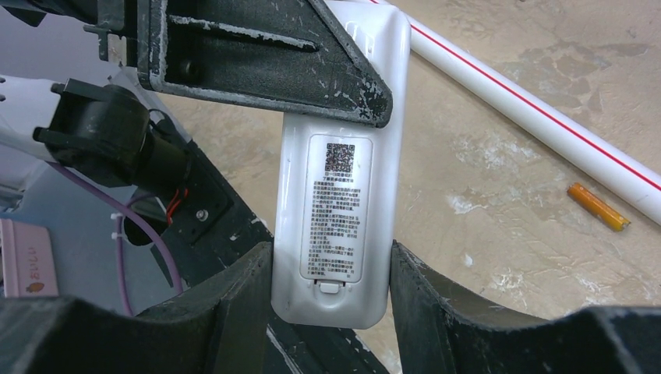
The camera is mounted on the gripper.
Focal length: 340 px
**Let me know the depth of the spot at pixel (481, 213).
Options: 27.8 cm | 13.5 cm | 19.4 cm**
27.8 cm

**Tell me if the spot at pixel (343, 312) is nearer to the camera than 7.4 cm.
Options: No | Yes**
No

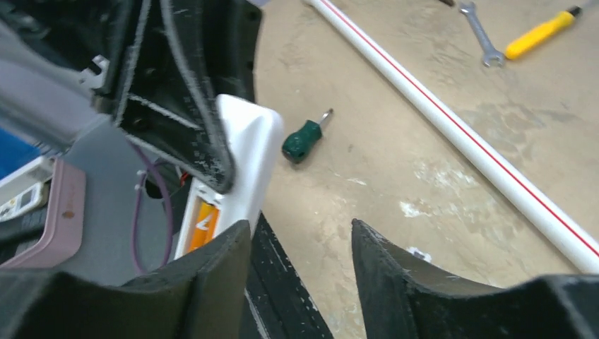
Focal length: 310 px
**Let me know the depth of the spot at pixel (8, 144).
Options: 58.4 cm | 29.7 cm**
58.4 cm

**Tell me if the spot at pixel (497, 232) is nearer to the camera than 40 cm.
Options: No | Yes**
Yes

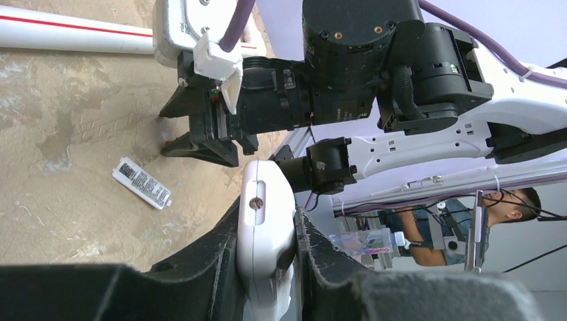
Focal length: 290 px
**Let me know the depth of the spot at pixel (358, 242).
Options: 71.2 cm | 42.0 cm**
71.2 cm

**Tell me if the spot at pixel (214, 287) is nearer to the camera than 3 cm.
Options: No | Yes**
No

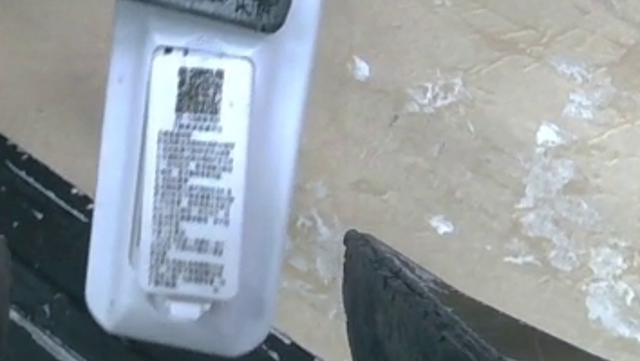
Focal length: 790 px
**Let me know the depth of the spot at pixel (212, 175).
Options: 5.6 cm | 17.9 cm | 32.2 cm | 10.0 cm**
17.9 cm

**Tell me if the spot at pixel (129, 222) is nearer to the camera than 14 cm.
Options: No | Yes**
No

